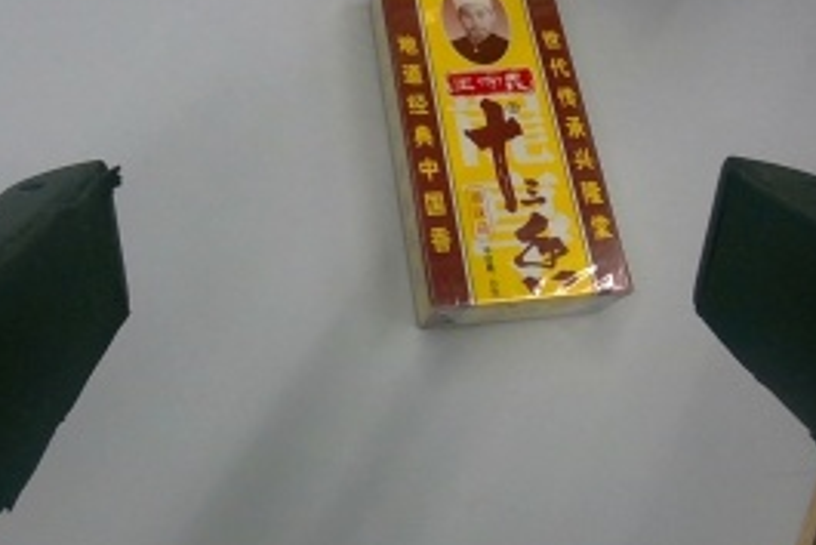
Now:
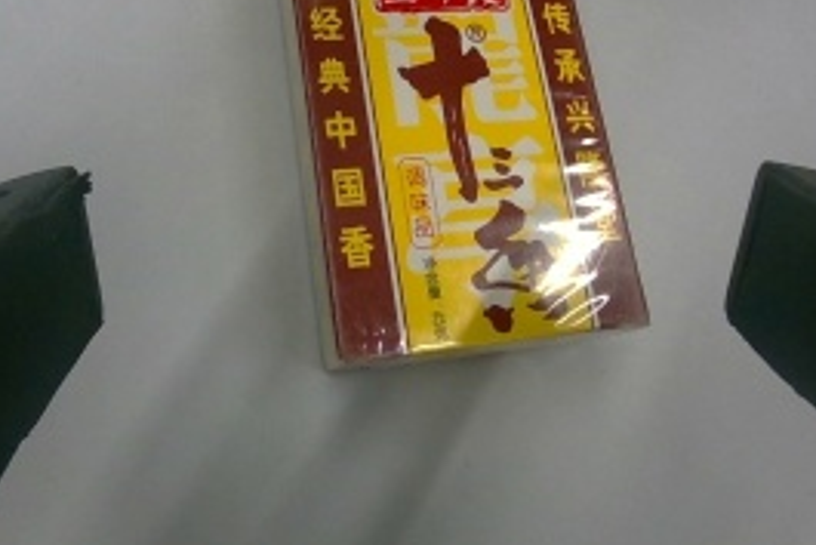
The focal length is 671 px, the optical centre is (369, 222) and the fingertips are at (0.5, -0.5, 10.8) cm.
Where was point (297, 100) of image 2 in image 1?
[399, 152]
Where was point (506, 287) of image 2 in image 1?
[536, 265]
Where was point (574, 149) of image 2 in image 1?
[579, 180]
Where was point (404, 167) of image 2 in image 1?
[469, 191]
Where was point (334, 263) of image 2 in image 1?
[427, 249]
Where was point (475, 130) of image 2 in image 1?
[514, 168]
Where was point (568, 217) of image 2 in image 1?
[576, 222]
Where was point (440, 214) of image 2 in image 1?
[493, 220]
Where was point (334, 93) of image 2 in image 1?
[423, 147]
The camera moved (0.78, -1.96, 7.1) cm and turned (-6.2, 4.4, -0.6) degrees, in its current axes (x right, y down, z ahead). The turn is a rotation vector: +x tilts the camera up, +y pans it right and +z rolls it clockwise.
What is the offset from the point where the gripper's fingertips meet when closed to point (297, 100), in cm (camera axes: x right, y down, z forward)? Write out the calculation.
In image 1: (399, 152)
Lens distortion: small
With the camera's turn undone = (399, 152) rotated by (6.2, -4.4, 0.6) degrees = (349, 78)
Shift in x = 349 − 297 = 52 px
Pixels from centre = 349 − 369 = -20 px
Depth = (focal length × move right − pixels from centre × move ahead) ÷ shift = (671 × 0.78 − (-20) × 7.1) ÷ 52 = (523.38 − (-142)) ÷ 52 = 665.38 ÷ 52 = 12.8 cm
Right of the camera = (x − centre x) × depth ÷ focal length = (297 − 369) × 12.8 ÷ 671 = -1.4 cm
Down from the camera = (y − centre y) × depth ÷ focal length = (100 − 222) × 12.8 ÷ 671 = -2.3 cm
Offset = (right, down, depth) − fingertips = (-1.4, -2.3, 12.8) − (0.5, -0.5, 10.8) = (-1.9, -1.8, 2.0) cm
Is that point where the fingertips would close? no
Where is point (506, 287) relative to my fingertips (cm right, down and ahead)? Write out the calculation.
In image 1: (536, 265)
Lens distortion: small
With the camera's turn undone = (536, 265) rotated by (6.2, -4.4, 0.6) degrees = (482, 194)
Shift in y = 194 − 287 = -93 px
Pixels from centre = 194 − 222 = -28 px
Depth = (focal length × move down − pixels from centre × move ahead) ÷ shift = (671 × (-1.96) − (-28) × 7.1) ÷ (-93) = (-1315.16 − (-198.8)) ÷ (-93) = -1116.36 ÷ (-93) = 12.0 cm
Right of the camera = (x − centre x) × depth ÷ focal length = (506 − 369) × 12.0 ÷ 671 = 2.5 cm
Down from the camera = (y − centre y) × depth ÷ focal length = (287 − 222) × 12.0 ÷ 671 = 1.2 cm
Offset = (right, down, depth) − fingertips = (2.5, 1.2, 12.0) − (0.5, -0.5, 10.8) = (2.0, 1.7, 1.2) cm
Is that point where the fingertips would close? no
